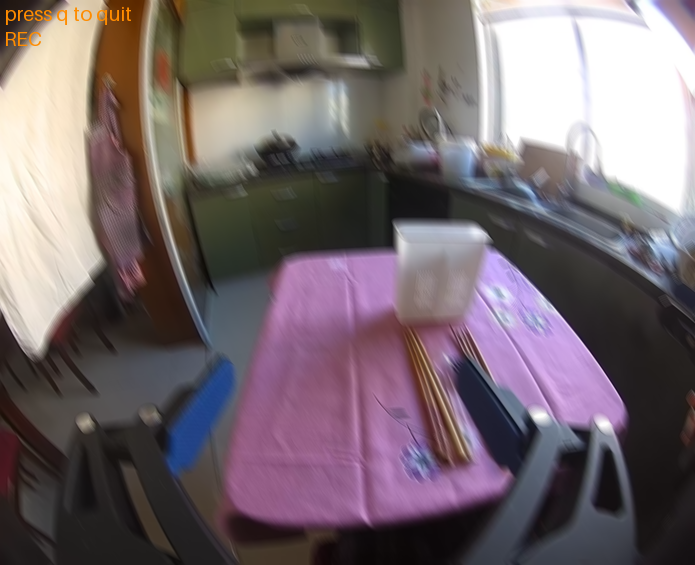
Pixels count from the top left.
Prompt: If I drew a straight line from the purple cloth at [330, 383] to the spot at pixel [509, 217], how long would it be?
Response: 3.0 feet

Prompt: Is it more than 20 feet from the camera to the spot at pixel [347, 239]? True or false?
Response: false

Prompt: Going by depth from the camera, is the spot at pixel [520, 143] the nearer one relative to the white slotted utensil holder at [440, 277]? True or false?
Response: false

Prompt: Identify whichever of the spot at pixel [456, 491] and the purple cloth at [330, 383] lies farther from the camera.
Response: the purple cloth at [330, 383]

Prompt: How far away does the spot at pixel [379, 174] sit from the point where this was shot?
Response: 5.6 feet

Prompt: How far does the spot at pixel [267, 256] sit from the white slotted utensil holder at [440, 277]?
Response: 5.6 feet

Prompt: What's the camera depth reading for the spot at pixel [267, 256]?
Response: 6.3 feet

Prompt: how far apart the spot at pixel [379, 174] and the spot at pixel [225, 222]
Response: 3.6 feet

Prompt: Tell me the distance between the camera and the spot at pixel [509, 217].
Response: 2.8 feet

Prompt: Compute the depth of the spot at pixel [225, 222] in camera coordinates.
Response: 5.5 feet

